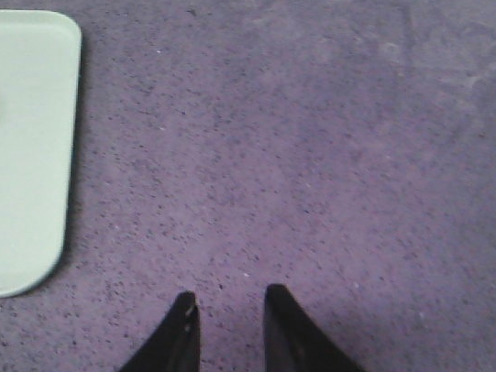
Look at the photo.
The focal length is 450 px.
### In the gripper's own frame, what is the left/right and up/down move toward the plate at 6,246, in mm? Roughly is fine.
149 millimetres left, 63 millimetres down

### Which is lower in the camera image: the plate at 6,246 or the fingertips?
the fingertips

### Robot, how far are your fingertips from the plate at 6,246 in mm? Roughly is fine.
235 millimetres

